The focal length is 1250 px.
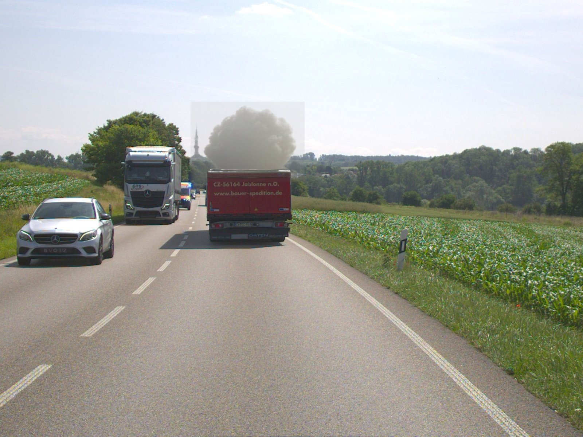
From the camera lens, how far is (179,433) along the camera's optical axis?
796 cm

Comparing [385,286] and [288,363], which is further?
[385,286]

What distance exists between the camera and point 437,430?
8174mm

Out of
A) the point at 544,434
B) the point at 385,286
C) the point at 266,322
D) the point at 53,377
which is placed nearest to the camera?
the point at 544,434

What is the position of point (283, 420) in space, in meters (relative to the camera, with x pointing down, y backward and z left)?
(1.37, -8.52, 0.06)

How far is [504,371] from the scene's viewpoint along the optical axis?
10.9 metres

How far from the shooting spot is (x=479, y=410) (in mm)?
8908

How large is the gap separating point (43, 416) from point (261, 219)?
35.1 m

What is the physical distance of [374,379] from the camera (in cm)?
1035

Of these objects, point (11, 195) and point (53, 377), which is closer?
point (53, 377)

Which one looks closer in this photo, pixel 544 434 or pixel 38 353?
pixel 544 434

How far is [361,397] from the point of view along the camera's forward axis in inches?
375

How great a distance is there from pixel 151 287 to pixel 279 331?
22.1ft

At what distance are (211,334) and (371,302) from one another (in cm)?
452

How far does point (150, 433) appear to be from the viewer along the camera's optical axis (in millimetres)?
8077

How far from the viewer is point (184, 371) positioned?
10.8m

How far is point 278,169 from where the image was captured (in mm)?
36723

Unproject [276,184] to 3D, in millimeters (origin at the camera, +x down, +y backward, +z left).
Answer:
(-1011, -36755, 449)

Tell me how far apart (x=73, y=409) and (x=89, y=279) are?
13650 millimetres

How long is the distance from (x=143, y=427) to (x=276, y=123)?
2871cm

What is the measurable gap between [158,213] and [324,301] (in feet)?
154

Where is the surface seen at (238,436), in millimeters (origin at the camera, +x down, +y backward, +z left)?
(1368, -7877, 335)

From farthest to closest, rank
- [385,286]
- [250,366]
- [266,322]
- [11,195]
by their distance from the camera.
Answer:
[11,195]
[385,286]
[266,322]
[250,366]
